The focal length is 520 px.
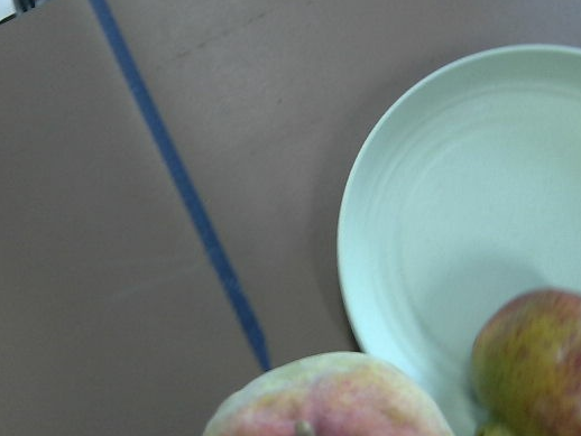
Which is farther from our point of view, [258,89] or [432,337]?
[258,89]

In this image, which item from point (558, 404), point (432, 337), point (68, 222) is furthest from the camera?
point (68, 222)

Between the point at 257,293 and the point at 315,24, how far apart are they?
0.580 ft

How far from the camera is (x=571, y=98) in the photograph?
0.312 metres

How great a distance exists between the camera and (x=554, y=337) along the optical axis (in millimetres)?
230

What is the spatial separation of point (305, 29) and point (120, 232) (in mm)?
175

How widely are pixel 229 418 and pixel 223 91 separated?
0.742 feet

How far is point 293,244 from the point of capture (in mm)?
312

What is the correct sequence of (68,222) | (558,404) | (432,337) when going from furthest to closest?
(68,222), (432,337), (558,404)

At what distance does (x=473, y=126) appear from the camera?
12.36 inches

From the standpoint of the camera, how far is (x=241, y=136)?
0.324 metres

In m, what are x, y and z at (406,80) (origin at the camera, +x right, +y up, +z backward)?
(0.074, 0.088, -0.328)

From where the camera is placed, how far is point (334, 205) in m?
0.316

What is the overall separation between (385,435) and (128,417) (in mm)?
202

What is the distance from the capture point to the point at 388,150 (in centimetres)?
30.0

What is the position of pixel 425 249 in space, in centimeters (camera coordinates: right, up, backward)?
(7.9, -1.8, -30.5)

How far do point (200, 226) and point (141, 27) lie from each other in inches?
5.51

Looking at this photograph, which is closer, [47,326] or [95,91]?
[47,326]

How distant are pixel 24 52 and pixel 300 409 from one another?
30.6cm

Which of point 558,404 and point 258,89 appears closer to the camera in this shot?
point 558,404

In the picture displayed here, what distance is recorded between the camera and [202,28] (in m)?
0.336

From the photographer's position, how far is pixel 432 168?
12.22 inches

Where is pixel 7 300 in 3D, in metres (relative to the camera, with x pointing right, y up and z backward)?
(-0.170, -0.050, -0.310)
